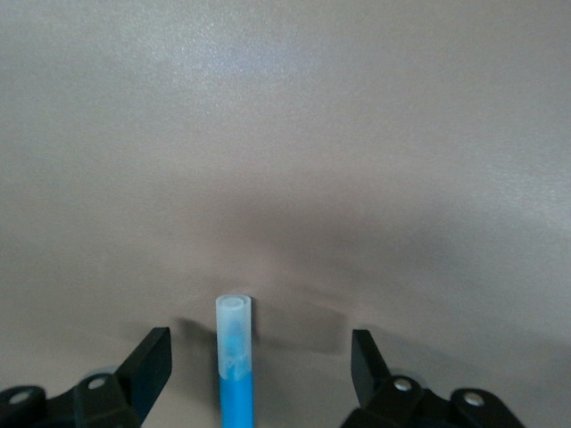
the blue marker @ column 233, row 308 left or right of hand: left
